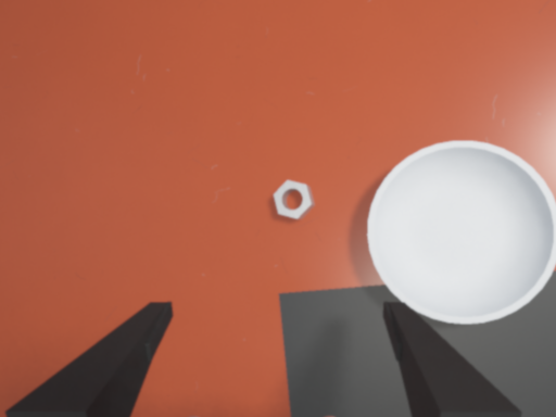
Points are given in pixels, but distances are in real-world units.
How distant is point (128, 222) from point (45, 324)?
9.0cm

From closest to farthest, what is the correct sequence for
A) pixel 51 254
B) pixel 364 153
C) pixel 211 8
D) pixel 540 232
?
pixel 540 232 → pixel 364 153 → pixel 211 8 → pixel 51 254

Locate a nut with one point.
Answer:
[286, 192]

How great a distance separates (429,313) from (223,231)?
125mm

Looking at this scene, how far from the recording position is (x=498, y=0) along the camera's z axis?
0.744 feet

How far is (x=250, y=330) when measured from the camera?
253mm

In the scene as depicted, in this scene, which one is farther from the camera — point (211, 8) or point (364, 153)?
point (211, 8)

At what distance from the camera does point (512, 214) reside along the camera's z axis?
8.35 inches

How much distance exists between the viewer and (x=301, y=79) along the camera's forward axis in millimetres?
255

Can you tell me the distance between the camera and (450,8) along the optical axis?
23.4cm

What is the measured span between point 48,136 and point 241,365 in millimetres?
200

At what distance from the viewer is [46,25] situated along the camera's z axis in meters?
0.311

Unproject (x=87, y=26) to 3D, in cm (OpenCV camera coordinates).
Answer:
(-12.7, -12.1, 30.1)

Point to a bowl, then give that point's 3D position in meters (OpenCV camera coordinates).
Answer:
(464, 231), at (0.096, 0.012, 0.219)

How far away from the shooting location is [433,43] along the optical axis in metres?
0.235

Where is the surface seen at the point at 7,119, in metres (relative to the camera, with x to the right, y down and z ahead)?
(-0.188, -0.061, 0.315)

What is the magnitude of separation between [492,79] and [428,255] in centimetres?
9.8

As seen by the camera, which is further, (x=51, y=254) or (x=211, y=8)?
(x=51, y=254)

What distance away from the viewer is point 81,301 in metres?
0.287
